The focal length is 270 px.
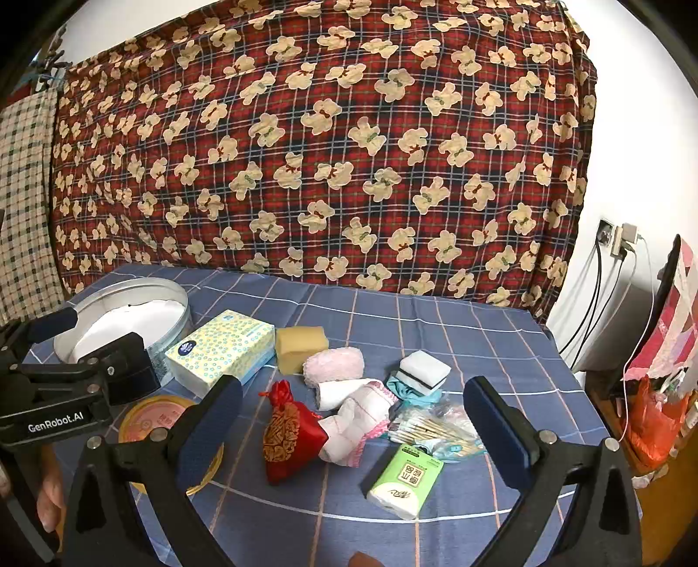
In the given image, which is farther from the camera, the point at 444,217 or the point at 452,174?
the point at 444,217

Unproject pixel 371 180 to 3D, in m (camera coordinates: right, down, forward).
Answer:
(0.037, -0.236, 0.489)

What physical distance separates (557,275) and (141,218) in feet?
3.529

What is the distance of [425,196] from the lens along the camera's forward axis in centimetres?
50.7

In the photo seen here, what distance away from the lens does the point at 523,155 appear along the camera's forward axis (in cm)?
41.7

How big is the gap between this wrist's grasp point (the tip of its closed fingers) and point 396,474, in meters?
0.152

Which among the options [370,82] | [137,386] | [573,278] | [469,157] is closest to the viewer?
[137,386]

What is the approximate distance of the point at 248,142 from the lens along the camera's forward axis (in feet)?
1.454

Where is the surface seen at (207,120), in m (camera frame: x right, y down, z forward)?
(-0.308, -0.384, 0.413)

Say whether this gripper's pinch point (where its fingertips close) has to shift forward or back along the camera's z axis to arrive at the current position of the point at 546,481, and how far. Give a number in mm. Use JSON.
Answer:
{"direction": "back", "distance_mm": 85}

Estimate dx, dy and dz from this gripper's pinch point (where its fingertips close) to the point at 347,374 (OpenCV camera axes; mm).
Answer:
(-7, 50, 175)

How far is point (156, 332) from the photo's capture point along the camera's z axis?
1.196 feet

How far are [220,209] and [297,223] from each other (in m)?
0.183

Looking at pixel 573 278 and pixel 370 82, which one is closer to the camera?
pixel 370 82

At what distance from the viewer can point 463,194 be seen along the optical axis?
493 millimetres

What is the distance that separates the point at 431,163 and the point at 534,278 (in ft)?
1.228

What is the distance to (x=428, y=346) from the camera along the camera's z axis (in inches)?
17.34

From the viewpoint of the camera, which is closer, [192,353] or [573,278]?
[192,353]

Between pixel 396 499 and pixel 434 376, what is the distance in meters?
0.163

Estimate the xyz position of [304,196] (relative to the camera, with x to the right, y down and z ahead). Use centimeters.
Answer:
(-9.7, -21.1, 50.8)

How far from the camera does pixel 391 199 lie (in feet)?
1.688

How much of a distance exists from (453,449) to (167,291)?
0.520 metres

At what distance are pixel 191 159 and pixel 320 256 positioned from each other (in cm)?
38.2

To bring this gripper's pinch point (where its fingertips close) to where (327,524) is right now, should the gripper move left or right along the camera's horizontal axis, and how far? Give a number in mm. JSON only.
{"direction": "left", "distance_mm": 23}

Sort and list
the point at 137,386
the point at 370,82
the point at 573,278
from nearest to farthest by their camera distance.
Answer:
the point at 137,386 → the point at 370,82 → the point at 573,278

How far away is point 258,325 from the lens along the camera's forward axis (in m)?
0.345

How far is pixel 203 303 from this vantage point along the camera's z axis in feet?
1.556
